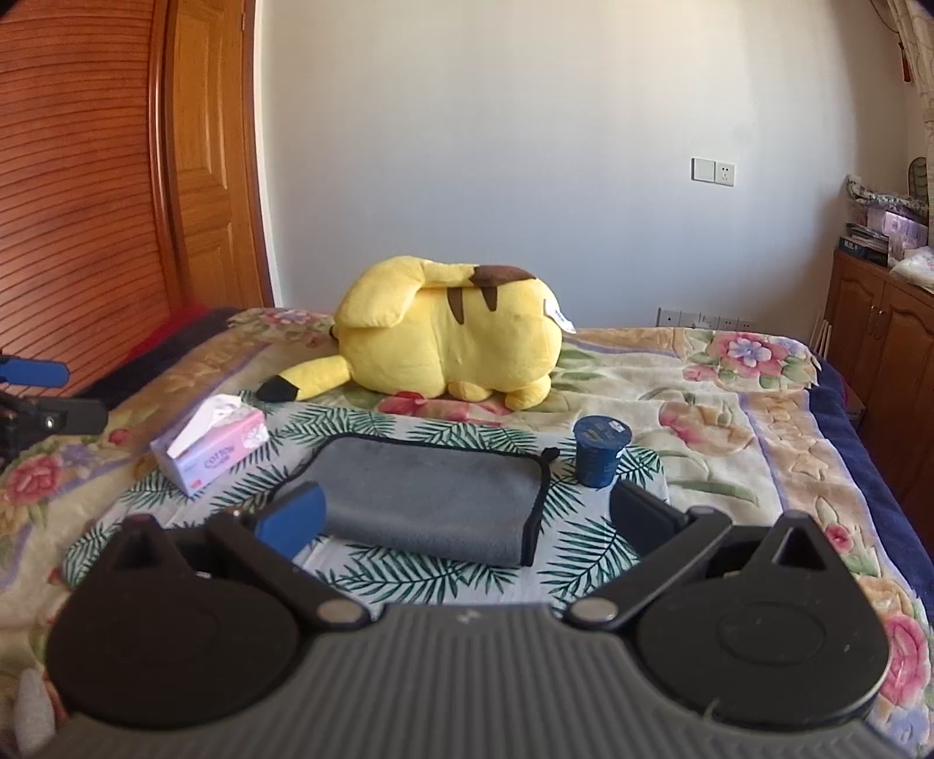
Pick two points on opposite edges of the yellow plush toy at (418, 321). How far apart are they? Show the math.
Real size: about 22.4 cm
Edges: (416, 394), (421, 258)
Apparent size = sqrt((421 - 416)^2 + (394 - 258)^2) = 136 px
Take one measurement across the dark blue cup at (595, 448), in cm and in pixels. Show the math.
Real size: about 8.5 cm
Edges: (581, 484), (609, 417)
Apparent size = sqrt((609 - 581)^2 + (484 - 417)^2) = 73 px
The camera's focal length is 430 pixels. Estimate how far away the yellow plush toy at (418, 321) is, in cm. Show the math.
Depth = focal length * real size / apparent size = 430 * 22.4 / 136 = 70.8 cm
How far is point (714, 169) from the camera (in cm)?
123.3
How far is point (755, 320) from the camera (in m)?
1.424
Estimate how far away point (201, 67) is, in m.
1.143
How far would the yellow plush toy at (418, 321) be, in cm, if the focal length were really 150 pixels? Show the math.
Depth = focal length * real size / apparent size = 150 * 22.4 / 136 = 24.7 cm
